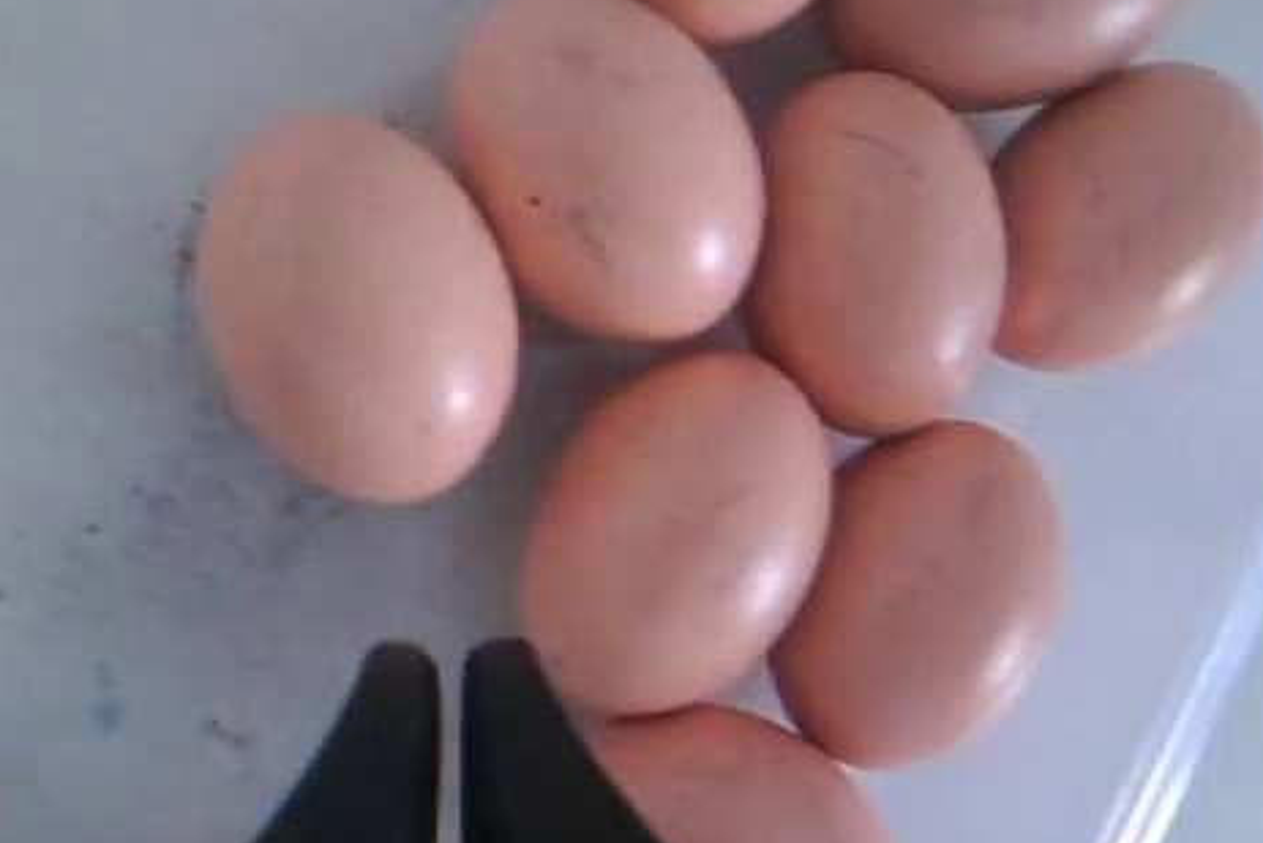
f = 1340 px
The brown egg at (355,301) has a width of 42 millimetres.
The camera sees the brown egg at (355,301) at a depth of 177 millimetres.
